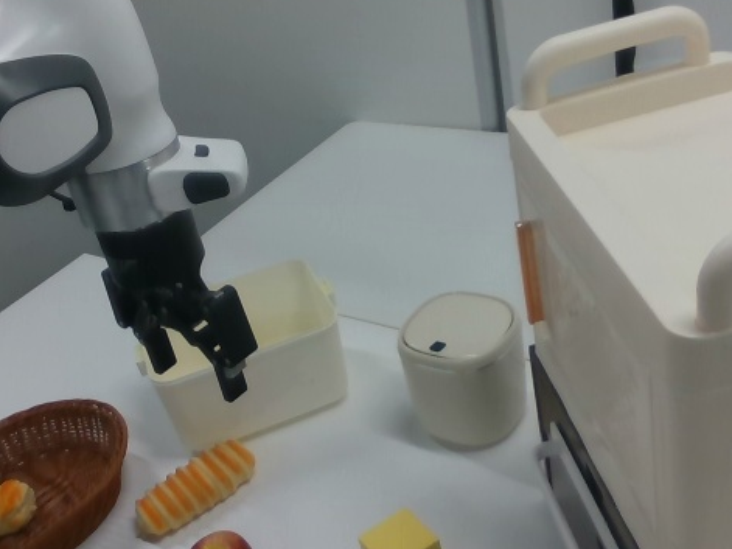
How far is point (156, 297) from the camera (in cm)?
75.2
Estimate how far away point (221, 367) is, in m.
0.741
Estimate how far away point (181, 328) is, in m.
0.740
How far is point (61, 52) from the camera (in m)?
0.601
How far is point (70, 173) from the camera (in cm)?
62.0
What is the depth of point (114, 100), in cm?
63.3
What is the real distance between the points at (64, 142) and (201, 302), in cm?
17.7
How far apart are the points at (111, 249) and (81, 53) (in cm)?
15.3
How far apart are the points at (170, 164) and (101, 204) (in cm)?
5.6
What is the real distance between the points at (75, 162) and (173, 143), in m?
0.090
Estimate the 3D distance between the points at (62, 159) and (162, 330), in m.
0.250
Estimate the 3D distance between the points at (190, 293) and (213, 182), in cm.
9.5
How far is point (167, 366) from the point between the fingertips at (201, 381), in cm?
4.4
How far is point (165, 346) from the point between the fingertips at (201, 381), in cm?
4.9
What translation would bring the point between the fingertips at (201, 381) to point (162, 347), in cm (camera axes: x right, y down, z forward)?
-3.6, -2.8, 1.8
